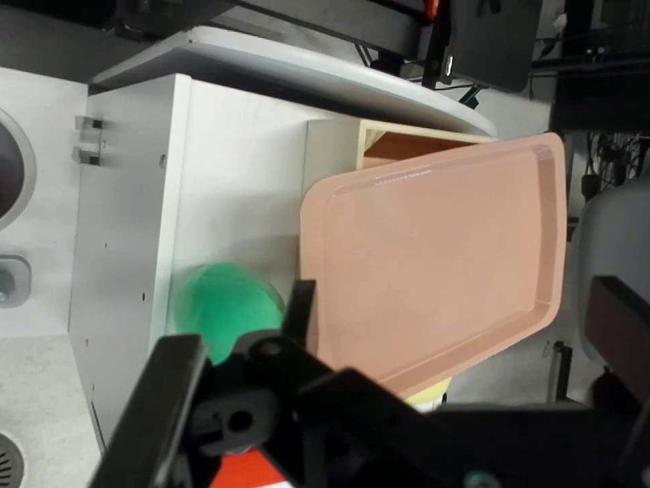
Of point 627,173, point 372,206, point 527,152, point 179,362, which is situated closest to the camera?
point 179,362

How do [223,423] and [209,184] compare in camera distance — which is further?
[209,184]

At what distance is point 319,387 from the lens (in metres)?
0.09

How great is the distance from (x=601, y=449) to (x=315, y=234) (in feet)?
0.61

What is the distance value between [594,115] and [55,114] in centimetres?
161.2

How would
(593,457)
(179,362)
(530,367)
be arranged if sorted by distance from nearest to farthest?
(593,457) < (179,362) < (530,367)

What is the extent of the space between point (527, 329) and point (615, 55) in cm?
60.8

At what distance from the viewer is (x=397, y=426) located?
8.2 centimetres

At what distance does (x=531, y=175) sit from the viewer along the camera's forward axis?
347 mm

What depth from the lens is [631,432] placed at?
0.258 feet

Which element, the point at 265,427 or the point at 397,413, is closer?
the point at 397,413

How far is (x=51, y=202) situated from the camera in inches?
23.61

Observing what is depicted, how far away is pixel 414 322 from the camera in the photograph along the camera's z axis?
31.6 centimetres

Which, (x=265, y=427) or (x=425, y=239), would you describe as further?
(x=425, y=239)

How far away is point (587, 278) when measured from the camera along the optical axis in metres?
1.26

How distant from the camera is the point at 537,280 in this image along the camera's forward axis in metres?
0.36

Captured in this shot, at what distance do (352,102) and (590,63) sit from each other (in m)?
0.64

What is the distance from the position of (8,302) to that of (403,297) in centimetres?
49.1

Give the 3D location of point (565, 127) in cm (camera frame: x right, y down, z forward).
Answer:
(86.1, -41.6, 171.5)

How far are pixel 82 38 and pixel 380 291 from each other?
91.5 centimetres

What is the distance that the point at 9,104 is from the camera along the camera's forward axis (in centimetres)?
56.4

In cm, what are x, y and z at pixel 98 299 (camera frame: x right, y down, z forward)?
(-19.7, 4.9, 45.3)

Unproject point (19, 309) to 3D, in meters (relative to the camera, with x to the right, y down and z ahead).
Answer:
(-0.352, 0.076, 0.607)
